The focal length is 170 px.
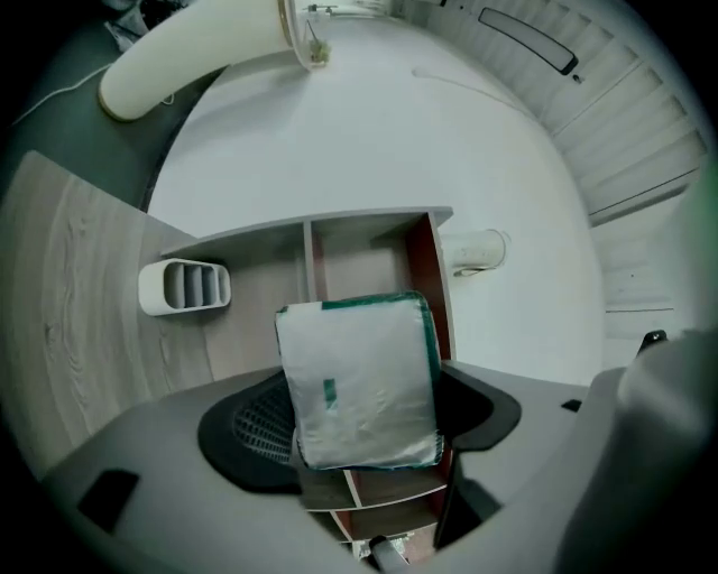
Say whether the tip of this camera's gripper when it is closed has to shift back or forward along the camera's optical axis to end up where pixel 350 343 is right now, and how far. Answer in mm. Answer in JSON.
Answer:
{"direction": "back", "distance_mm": 33}

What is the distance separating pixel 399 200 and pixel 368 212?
208mm

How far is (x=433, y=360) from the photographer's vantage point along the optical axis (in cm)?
7.7

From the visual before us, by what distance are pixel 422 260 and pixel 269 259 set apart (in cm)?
34.1

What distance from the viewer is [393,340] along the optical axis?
78 millimetres

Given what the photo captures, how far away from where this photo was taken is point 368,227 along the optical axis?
315 mm

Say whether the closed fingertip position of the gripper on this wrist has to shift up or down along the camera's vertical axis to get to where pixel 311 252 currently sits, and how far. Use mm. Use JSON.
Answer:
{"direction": "up", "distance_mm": 104}

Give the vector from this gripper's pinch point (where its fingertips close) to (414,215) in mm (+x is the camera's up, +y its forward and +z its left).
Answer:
(181, 178, -90)

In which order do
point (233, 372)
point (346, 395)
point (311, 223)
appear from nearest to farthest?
point (346, 395), point (311, 223), point (233, 372)

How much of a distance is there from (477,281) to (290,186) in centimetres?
57.0

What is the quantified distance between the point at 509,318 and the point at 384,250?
0.447 meters

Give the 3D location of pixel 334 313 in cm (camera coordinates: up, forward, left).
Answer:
(-1.3, 7.8, 1.2)

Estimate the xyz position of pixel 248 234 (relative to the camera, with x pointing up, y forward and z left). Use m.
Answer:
(0.087, 0.254, 0.193)

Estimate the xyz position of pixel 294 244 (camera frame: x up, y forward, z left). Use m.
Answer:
(0.088, 0.348, 0.143)

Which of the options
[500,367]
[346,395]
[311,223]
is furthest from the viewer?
[500,367]

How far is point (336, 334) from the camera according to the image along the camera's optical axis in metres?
0.078

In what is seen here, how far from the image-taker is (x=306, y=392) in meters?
0.076

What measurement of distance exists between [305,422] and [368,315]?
6.9 cm

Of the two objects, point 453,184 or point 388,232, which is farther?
point 453,184

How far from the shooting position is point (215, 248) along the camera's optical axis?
0.890 feet

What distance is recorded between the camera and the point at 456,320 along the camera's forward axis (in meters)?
0.400

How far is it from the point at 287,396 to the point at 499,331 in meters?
0.566

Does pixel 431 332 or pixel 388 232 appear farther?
pixel 388 232

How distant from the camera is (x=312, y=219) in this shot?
0.254 metres

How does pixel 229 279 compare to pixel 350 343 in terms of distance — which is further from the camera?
pixel 229 279

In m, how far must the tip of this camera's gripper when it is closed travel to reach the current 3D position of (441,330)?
0.218

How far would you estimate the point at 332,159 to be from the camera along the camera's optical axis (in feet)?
1.358
